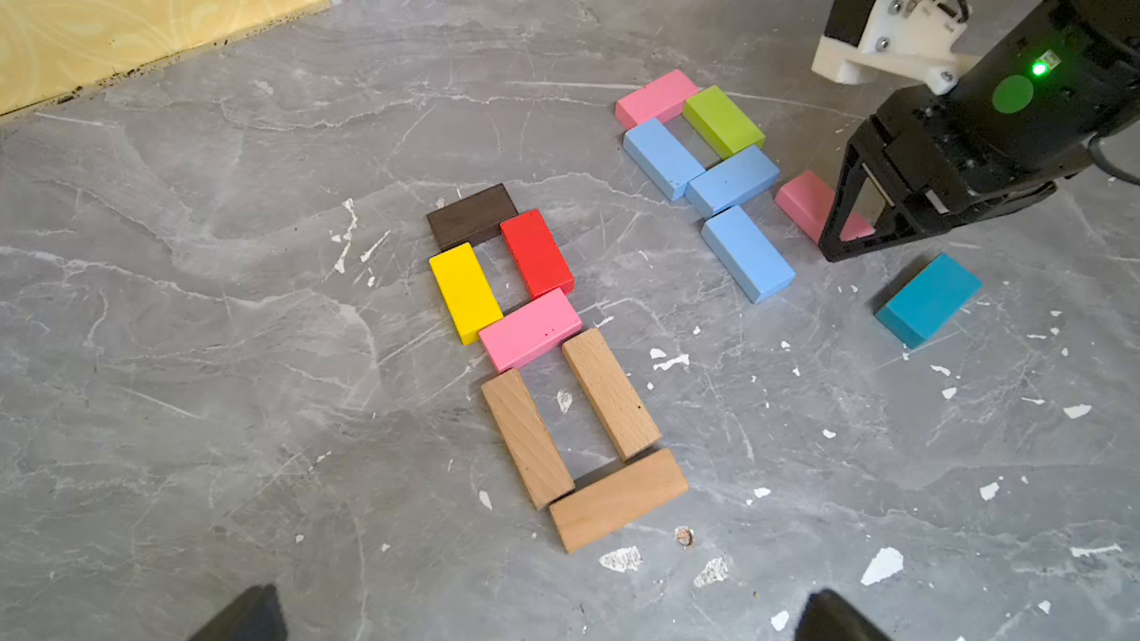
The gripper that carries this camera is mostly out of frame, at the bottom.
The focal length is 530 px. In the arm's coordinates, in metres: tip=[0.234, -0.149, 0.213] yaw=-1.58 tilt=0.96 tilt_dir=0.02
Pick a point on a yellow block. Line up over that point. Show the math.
Yellow block: pixel (459, 274)
Going straight down, the gripper lands at: (543, 616)
Gap right in the image ~ -0.053 m
Gap up in the image ~ 0.187 m
Image right, in the arm's axes = (cos(yaw), sin(yaw)) = (cos(-1.58), sin(-1.58)) = (-0.009, -1.000)
Image up, in the arm's axes = (-sin(yaw), cos(yaw)) = (1.000, -0.009)
Move = gap right * image right + gap up * image up = -0.053 * (-0.009, -1.000) + 0.187 * (1.000, -0.009) = (0.187, 0.051) m
Target = tip + move = (0.234, -0.149) + (0.187, 0.051) = (0.421, -0.098) m
Length of the move = sqrt(0.187**2 + 0.051**2) = 0.194 m
Lined up already (within 0.02 m)? 0.194 >= 0.02, so no
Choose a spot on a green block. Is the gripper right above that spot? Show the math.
Green block: pixel (718, 119)
Going straight down, the gripper lands at: (543, 616)
Gap right in the image ~ 0.133 m
Gap up in the image ~ 0.306 m
Image right, in the arm's axes = (cos(yaw), sin(yaw)) = (cos(-1.58), sin(-1.58)) = (-0.009, -1.000)
Image up, in the arm's axes = (-sin(yaw), cos(yaw)) = (1.000, -0.009)
Move = gap right * image right + gap up * image up = 0.133 * (-0.009, -1.000) + 0.306 * (1.000, -0.009) = (0.305, -0.136) m
Target = tip + move = (0.234, -0.149) + (0.305, -0.136) = (0.539, -0.285) m
Length of the move = sqrt(0.305**2 + (-0.136)**2) = 0.334 m
Lined up (within 0.02 m)? 0.334 >= 0.02, so no
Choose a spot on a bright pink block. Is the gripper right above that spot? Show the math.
Bright pink block: pixel (803, 199)
Going straight down, the gripper lands at: (543, 616)
Gap right in the image ~ 0.181 m
Gap up in the image ~ 0.238 m
Image right, in the arm's axes = (cos(yaw), sin(yaw)) = (cos(-1.58), sin(-1.58)) = (-0.009, -1.000)
Image up, in the arm's axes = (-sin(yaw), cos(yaw)) = (1.000, -0.009)
Move = gap right * image right + gap up * image up = 0.181 * (-0.009, -1.000) + 0.238 * (1.000, -0.009) = (0.236, -0.183) m
Target = tip + move = (0.234, -0.149) + (0.236, -0.183) = (0.470, -0.332) m
Length of the move = sqrt(0.236**2 + (-0.183)**2) = 0.299 m
Lined up (within 0.02 m)? 0.299 >= 0.02, so no
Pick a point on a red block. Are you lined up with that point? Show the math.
Red block: pixel (533, 248)
Going straight down, the gripper lands at: (543, 616)
Gap right in the image ~ -0.004 m
Gap up in the image ~ 0.205 m
Image right, in the arm's axes = (cos(yaw), sin(yaw)) = (cos(-1.58), sin(-1.58)) = (-0.009, -1.000)
Image up, in the arm's axes = (-sin(yaw), cos(yaw)) = (1.000, -0.009)
Move = gap right * image right + gap up * image up = -0.004 * (-0.009, -1.000) + 0.205 * (1.000, -0.009) = (0.205, 0.002) m
Target = tip + move = (0.234, -0.149) + (0.205, 0.002) = (0.439, -0.147) m
Length of the move = sqrt(0.205**2 + 0.002**2) = 0.205 m
Lined up (within 0.02 m)? 0.205 >= 0.02, so no
